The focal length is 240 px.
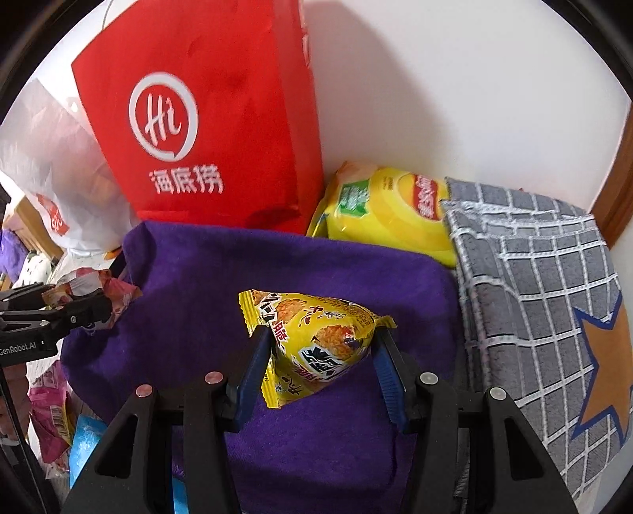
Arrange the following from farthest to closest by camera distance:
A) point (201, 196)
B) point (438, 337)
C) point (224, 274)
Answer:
point (224, 274) → point (201, 196) → point (438, 337)

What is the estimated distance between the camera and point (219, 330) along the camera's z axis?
0.616 ft

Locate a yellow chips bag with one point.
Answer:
(388,213)

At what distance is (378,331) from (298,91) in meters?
0.167

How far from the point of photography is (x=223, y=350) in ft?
0.581

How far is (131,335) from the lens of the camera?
0.183 meters

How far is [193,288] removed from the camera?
214mm

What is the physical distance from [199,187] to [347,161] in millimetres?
166

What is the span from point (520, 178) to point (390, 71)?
0.713 feet

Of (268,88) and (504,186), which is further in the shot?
(504,186)

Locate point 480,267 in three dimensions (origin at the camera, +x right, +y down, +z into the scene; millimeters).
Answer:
(111, -2, 144)

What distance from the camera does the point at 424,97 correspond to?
0.192m

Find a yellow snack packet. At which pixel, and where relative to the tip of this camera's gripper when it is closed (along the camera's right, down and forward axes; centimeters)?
[320, 340], offset (-0.2, -0.9, -3.7)

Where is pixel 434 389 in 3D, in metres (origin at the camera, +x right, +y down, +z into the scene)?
(0.037, 0.039, 0.067)

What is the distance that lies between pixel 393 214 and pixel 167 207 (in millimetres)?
234

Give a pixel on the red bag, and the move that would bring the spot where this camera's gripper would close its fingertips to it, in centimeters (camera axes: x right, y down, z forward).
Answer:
[206, 118], offset (-8.3, -14.4, 0.6)

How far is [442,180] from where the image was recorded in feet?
0.782

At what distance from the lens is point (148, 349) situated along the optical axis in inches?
6.87

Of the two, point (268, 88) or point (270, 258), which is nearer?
point (268, 88)

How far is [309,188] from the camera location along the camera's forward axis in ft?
0.676

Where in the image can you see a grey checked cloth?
(534,276)
